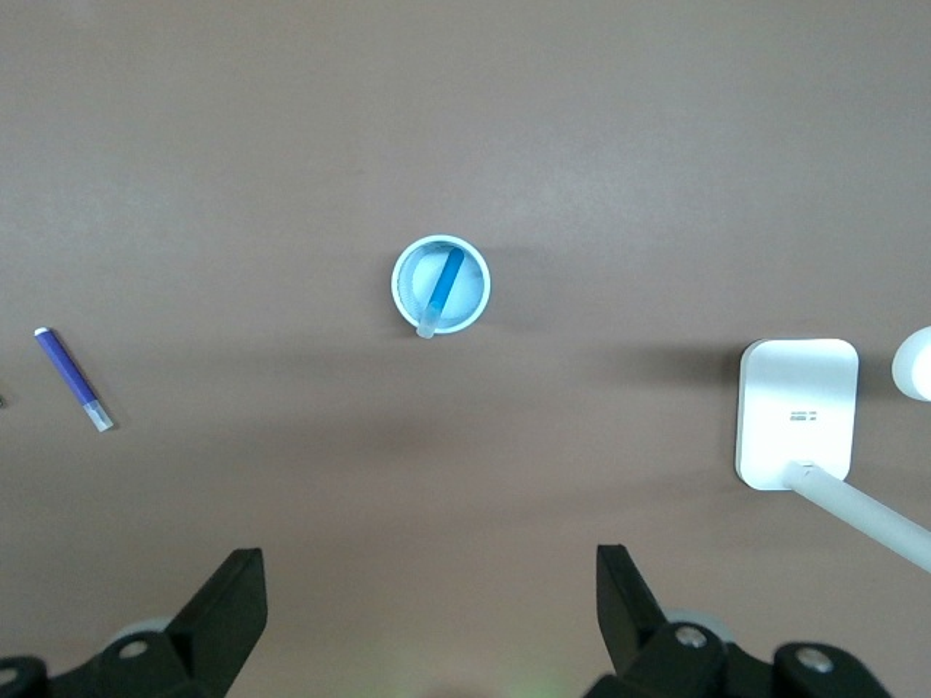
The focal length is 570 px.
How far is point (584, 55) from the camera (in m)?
0.569
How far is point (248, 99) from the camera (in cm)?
58.6
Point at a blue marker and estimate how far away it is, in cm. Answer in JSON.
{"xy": [47, 338], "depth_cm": 62.2}
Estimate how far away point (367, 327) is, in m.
0.621
